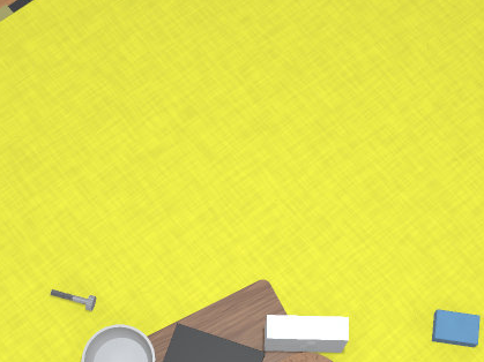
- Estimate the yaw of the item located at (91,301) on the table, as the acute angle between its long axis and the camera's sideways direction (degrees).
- 16 deg
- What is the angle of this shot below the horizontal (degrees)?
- 68 deg
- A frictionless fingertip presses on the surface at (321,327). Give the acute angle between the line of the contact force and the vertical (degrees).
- 0 deg
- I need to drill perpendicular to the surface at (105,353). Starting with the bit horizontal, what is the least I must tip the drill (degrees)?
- 89 deg
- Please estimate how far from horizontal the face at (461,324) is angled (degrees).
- 0 deg
